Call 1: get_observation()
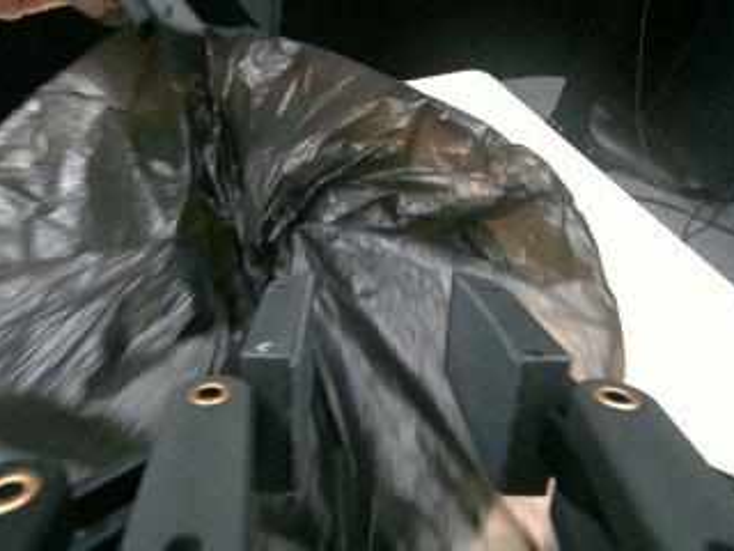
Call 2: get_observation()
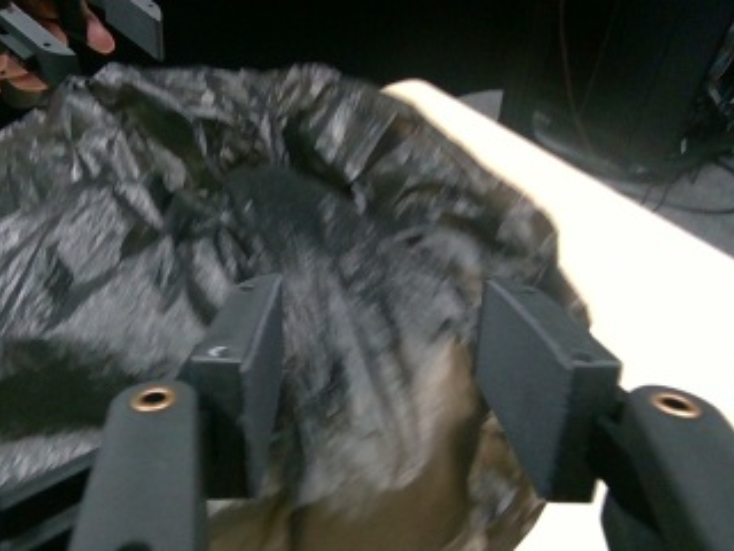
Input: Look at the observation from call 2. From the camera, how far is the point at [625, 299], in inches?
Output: 16.3 inches
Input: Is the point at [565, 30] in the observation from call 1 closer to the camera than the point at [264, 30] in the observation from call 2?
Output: no
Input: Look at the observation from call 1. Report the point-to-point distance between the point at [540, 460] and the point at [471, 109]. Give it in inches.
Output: 23.3 inches
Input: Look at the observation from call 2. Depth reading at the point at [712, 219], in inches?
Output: 61.7 inches
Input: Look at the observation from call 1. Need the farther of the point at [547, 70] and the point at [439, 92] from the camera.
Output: the point at [547, 70]
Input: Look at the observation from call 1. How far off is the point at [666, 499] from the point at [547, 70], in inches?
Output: 71.9 inches
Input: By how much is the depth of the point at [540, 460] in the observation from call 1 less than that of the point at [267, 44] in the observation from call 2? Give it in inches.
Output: 43.5 inches
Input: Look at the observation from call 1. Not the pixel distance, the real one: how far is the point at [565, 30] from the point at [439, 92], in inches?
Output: 46.8 inches
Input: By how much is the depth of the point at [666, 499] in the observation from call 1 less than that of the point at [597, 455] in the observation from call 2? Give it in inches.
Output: 0.8 inches
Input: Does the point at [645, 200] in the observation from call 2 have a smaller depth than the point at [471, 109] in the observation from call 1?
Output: no
